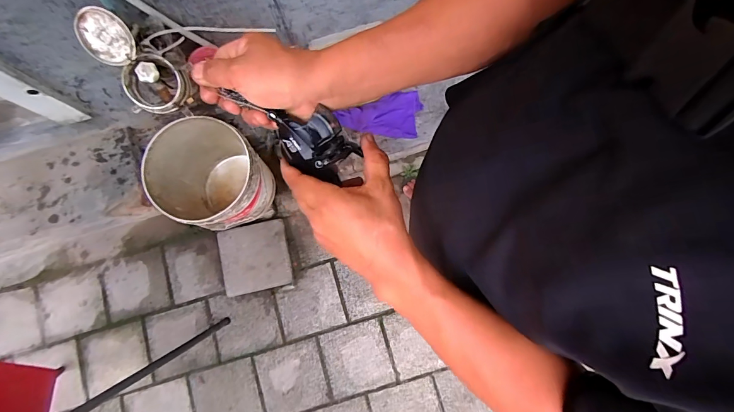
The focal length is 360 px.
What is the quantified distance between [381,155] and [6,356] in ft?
5.61

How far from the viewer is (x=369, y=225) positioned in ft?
1.11

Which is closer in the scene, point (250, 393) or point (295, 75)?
point (295, 75)

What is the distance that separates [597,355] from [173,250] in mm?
1430

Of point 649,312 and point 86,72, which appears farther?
point 86,72

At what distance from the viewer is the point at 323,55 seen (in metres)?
0.34

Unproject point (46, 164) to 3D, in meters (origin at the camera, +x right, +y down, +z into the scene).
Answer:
(-1.113, -0.146, 1.235)

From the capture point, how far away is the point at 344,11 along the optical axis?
1.03 meters

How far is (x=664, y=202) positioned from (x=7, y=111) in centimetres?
152.7

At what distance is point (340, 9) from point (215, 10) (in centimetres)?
33.5

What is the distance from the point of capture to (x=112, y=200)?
120.8cm

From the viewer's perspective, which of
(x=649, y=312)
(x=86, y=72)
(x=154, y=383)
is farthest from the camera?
(x=154, y=383)

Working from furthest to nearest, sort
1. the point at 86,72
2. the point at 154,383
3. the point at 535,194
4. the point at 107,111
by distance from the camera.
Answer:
the point at 154,383 → the point at 107,111 → the point at 86,72 → the point at 535,194

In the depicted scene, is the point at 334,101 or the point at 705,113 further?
the point at 334,101

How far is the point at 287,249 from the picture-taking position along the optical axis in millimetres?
1321

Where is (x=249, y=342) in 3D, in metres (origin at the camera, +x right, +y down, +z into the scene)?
(-0.430, 0.499, 1.298)

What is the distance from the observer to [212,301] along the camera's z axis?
1325mm

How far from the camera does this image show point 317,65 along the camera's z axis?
13.19 inches

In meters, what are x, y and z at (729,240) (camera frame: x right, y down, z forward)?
(0.140, 0.014, 0.137)

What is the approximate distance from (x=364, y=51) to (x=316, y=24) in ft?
2.70

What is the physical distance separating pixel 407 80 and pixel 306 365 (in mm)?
1191

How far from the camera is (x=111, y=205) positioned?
3.970ft

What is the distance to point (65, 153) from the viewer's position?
4.103 ft
